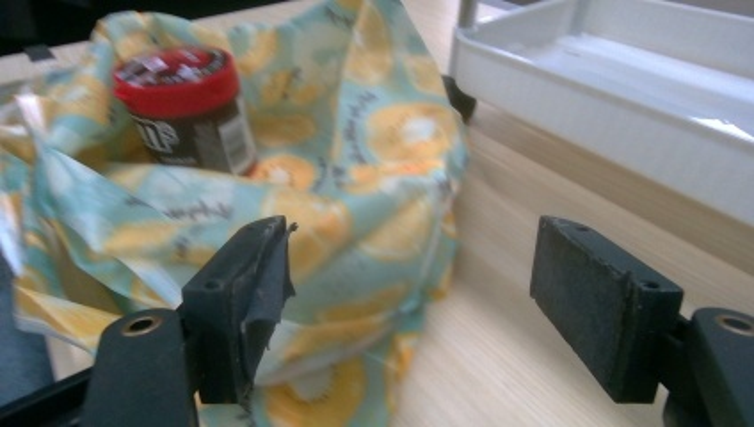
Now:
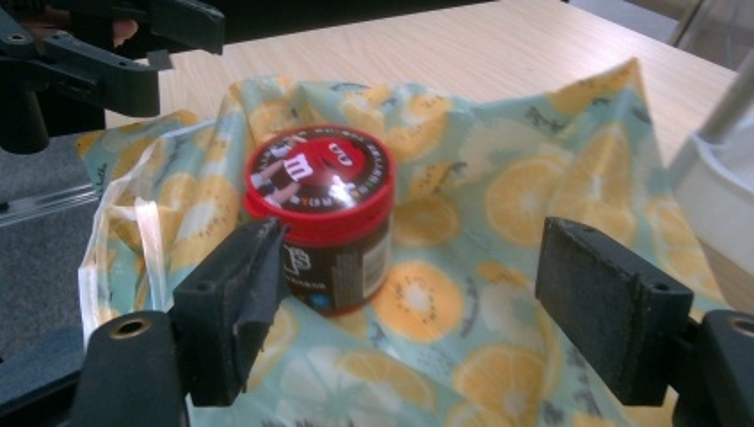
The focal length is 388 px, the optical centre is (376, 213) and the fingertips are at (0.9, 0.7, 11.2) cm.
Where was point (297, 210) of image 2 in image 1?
[155, 86]
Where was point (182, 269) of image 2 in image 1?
[59, 124]
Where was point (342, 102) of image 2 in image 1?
[189, 25]
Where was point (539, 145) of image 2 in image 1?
[344, 40]
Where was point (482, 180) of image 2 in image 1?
[317, 81]
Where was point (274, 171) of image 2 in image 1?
[135, 68]
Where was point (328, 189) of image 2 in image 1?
[177, 71]
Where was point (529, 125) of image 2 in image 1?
[330, 24]
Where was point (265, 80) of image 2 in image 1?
[126, 17]
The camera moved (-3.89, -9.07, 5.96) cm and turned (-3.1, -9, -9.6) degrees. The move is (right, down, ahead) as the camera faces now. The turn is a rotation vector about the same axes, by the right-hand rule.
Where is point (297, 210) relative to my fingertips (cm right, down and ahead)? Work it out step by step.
In image 1: (155, 86)
Lens distortion: small
Corrected for the turn = (155, 86) rotated by (3.1, 9, 9.6) degrees = (250, 43)
Shift in y = 43 − 210 = -167 px
Pixels from centre = 43 − 213 = -170 px
Depth = (focal length × move down − pixels from centre × move ahead) ÷ shift = (388 × (-9.07) − (-170) × 5.96) ÷ (-167) = (-3519.16 − (-1013.2)) ÷ (-167) = -2505.96 ÷ (-167) = 15.0 cm
Right of the camera = (x − centre x) × depth ÷ focal length = (297 − 376) × 15.0 ÷ 388 = -3.1 cm
Down from the camera = (y − centre y) × depth ÷ focal length = (210 − 213) × 15.0 ÷ 388 = -0.1 cm
Offset = (right, down, depth) − fingertips = (-3.1, -0.1, 15.0) − (0.9, 0.7, 11.2) = (-4.0, -0.8, 3.8) cm
Between the fingers? no
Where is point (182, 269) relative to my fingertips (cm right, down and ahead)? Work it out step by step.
In image 1: (59, 124)
Lens distortion: small
Corrected for the turn = (59, 124) rotated by (3.1, 9, 9.6) degrees = (164, 69)
Shift in y = 69 − 269 = -200 px
Pixels from centre = 69 − 213 = -144 px
Depth = (focal length × move down − pixels from centre × move ahead) ÷ shift = (388 × (-9.07) − (-144) × 5.96) ÷ (-200) = (-3519.16 − (-858.24)) ÷ (-200) = -2660.92 ÷ (-200) = 13.3 cm
Right of the camera = (x − centre x) × depth ÷ focal length = (182 − 376) × 13.3 ÷ 388 = -6.7 cm
Down from the camera = (y − centre y) × depth ÷ focal length = (269 − 213) × 13.3 ÷ 388 = 1.9 cm
Offset = (right, down, depth) − fingertips = (-6.7, 1.9, 13.3) − (0.9, 0.7, 11.2) = (-7.6, 1.2, 2.1) cm
Between the fingers? no
